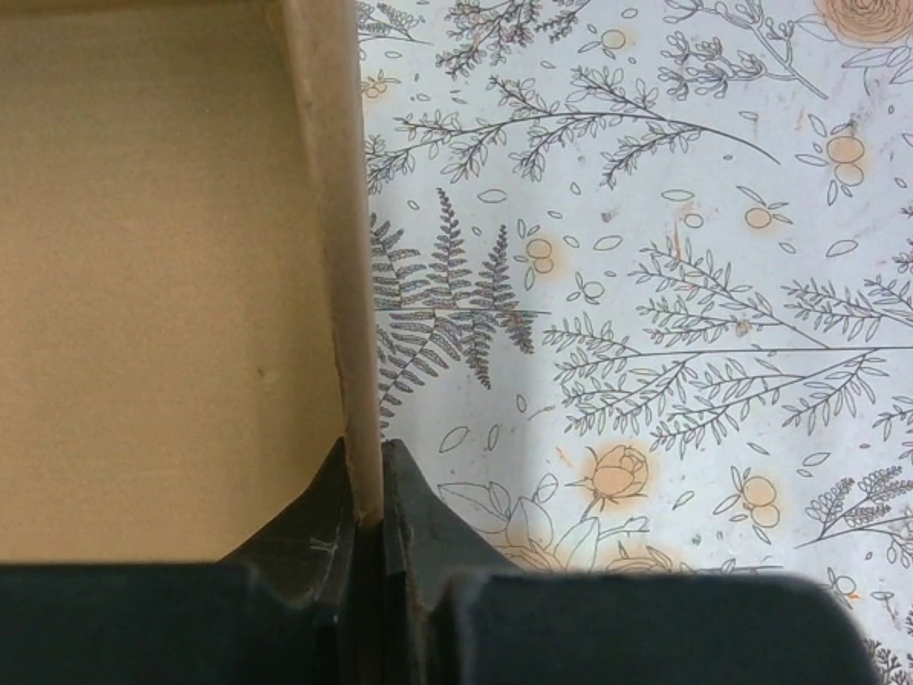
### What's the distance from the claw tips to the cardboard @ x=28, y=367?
8.5 cm

